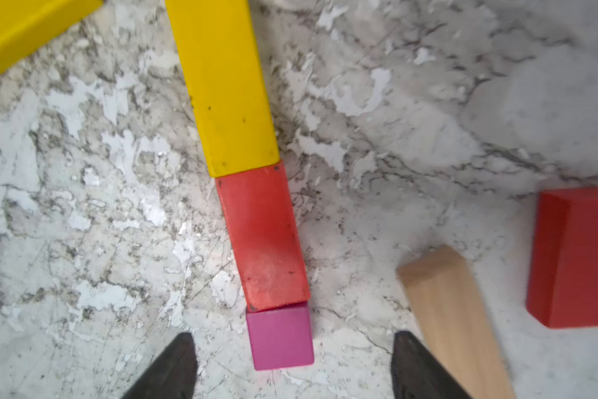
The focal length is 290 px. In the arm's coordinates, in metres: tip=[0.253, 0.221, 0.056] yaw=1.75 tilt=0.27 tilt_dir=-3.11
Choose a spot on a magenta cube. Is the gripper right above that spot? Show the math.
Magenta cube: at (280, 332)
Where the gripper would land: (284, 290)
Gap right in the image ≈ -0.003 m
Gap up in the image ≈ -0.020 m
Image right, in the arm's axes = (cos(yaw), sin(yaw)) = (cos(1.75), sin(1.75)) = (-0.178, 0.984)
Image up, in the arm's axes = (-sin(yaw), cos(yaw)) = (-0.984, -0.178)
Move = gap right * image right + gap up * image up = -0.003 * (-0.178, 0.984) + (-0.020) * (-0.984, -0.178) = (0.020, 0.001) m
New position = tip + move = (0.253, 0.221) + (0.020, 0.001) = (0.273, 0.222) m
Length of the move = sqrt(0.020^2 + 0.001^2) = 0.02002 m
Lined up (within 0.02 m)? 0.02002 >= 0.02, so no
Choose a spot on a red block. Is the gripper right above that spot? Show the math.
Red block: at (581, 215)
Where the gripper would land: (284, 290)
Gap right in the image ≈ 0.129 m
Gap up in the image ≈ 0.033 m
Image right, in the arm's axes = (cos(yaw), sin(yaw)) = (cos(1.75), sin(1.75)) = (-0.178, 0.984)
Image up, in the arm's axes = (-sin(yaw), cos(yaw)) = (-0.984, -0.178)
Move = gap right * image right + gap up * image up = 0.129 * (-0.178, 0.984) + 0.033 * (-0.984, -0.178) = (-0.055, 0.121) m
New position = tip + move = (0.253, 0.221) + (-0.055, 0.121) = (0.198, 0.342) m
Length of the move = sqrt((-0.055)^2 + 0.121^2) = 0.133 m
Lined up (within 0.02 m)? 0.133 >= 0.02, so no
